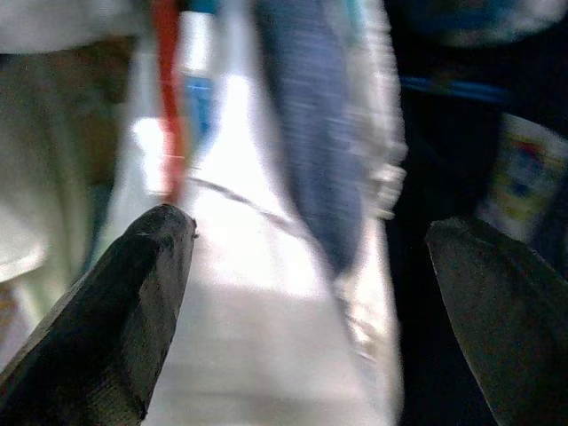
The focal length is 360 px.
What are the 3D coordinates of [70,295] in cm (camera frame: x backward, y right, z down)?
(-6.5, -3.8, 1.5)

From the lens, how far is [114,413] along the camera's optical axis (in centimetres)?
6.3

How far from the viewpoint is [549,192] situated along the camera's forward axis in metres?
0.206

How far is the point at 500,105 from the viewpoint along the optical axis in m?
0.225

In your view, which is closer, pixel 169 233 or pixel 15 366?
pixel 15 366

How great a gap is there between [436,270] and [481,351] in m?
0.026

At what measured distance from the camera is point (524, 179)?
0.719ft

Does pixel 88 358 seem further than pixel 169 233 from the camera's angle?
No

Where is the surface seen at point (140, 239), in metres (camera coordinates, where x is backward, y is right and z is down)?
(-0.077, -0.030, 0.006)

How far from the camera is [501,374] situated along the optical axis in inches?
2.88

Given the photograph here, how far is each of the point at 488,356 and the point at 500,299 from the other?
1.4 centimetres

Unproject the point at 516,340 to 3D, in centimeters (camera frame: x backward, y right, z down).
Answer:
(-6.8, 4.4, 2.4)

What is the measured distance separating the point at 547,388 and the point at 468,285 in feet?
0.087

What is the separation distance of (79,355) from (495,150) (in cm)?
25.6

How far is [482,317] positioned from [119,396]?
0.245 ft

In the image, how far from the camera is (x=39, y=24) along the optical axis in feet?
0.588

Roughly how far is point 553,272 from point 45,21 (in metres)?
0.228

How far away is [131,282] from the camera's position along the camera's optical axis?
0.215ft

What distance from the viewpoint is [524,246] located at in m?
0.077

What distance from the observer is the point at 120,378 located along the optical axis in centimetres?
6.2
